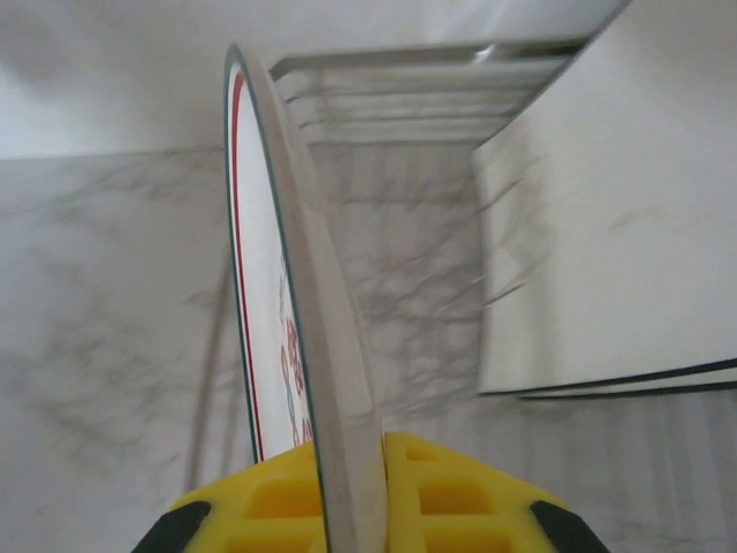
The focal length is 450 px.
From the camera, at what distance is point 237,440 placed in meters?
0.378

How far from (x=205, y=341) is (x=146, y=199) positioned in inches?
6.83

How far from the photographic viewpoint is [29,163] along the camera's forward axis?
510mm

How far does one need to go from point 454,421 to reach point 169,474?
0.240m

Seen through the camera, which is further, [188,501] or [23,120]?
[23,120]

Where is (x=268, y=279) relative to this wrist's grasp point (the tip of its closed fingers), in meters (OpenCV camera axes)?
(-0.036, -0.036, 0.068)

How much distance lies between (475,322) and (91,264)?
1.248 feet

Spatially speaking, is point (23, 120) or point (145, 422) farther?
point (23, 120)

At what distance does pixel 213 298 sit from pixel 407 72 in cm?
26.3

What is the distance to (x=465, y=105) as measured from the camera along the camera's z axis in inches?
15.68

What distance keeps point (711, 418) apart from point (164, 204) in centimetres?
51.9

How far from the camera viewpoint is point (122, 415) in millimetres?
398

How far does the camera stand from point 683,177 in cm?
22.0

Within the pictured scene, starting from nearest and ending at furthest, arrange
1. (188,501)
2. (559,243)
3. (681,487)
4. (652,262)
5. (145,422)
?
(188,501), (652,262), (559,243), (681,487), (145,422)

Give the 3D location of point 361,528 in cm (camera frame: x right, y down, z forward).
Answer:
(-0.1, 3.0, 5.4)

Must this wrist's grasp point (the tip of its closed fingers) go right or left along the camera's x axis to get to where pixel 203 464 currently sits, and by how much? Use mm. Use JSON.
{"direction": "left", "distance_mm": 138}

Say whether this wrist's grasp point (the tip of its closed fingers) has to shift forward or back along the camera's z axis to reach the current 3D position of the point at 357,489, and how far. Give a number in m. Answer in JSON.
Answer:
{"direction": "back", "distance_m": 0.037}

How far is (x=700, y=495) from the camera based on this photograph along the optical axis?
0.322 meters

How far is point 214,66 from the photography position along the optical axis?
14.56 inches

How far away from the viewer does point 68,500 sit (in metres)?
0.380

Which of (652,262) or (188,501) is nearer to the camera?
(188,501)

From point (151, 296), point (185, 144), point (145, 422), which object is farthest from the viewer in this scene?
point (185, 144)

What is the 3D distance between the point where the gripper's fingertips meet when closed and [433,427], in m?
0.285

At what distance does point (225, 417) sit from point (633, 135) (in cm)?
36.2

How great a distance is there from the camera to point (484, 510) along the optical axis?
0.216 feet

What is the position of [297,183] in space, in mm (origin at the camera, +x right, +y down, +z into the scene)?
(-10, -14, 66)

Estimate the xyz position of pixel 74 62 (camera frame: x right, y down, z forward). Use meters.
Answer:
(-0.244, -0.180, 0.372)
